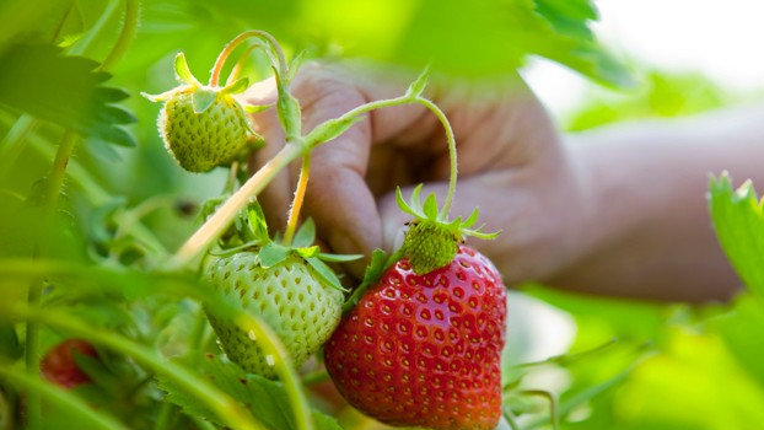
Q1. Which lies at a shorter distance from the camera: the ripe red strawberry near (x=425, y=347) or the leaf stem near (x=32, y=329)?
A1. The leaf stem

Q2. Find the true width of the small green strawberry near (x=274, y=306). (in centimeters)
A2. 2.7 cm

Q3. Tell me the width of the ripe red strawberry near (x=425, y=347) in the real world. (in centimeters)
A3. 3.9 cm

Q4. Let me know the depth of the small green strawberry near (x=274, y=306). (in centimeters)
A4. 30.2 cm

